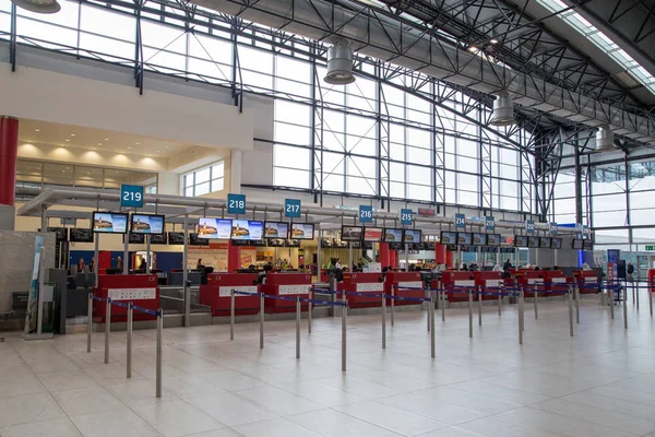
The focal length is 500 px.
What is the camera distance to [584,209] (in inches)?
1505

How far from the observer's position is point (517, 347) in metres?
9.39

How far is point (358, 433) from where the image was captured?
4633 millimetres

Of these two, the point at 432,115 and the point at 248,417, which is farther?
the point at 432,115

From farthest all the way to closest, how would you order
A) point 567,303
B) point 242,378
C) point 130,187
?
point 567,303 → point 130,187 → point 242,378

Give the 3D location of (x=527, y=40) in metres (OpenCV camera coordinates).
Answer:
(8.56, -7.58, 21.55)

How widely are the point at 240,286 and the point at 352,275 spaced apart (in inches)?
153

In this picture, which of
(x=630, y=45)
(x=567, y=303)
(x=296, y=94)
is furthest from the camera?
(x=296, y=94)

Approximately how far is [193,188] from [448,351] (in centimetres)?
2115

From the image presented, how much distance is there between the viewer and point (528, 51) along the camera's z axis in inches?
918

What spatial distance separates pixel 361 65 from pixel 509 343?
23674 mm

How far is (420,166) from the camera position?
33.1 m

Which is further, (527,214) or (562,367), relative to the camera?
(527,214)

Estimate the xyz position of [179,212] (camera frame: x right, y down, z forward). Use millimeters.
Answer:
(-5095, -207, 17375)

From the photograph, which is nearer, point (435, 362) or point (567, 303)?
point (435, 362)

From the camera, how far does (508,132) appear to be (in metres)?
38.1

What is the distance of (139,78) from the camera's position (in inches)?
878

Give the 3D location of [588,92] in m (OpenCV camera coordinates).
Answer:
(12.93, -6.23, 24.94)

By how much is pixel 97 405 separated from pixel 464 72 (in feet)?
49.8

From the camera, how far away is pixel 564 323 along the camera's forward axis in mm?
13133

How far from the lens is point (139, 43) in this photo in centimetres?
2253

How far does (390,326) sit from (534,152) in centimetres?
3171

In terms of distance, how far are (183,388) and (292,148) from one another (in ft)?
73.5
